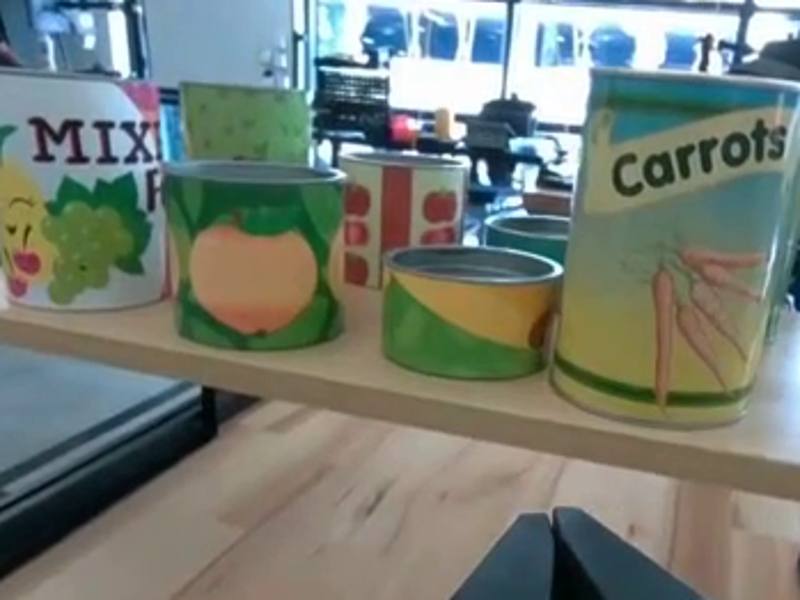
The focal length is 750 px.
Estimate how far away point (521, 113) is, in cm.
335.1
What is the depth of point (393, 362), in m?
0.25
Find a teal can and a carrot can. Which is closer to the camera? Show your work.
Teal can: pixel (526, 232), depth ≈ 34.9 cm
Carrot can: pixel (697, 150), depth ≈ 19.0 cm
Depths: 19.0 < 34.9
Closer to the camera: carrot can
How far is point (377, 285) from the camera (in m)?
0.34
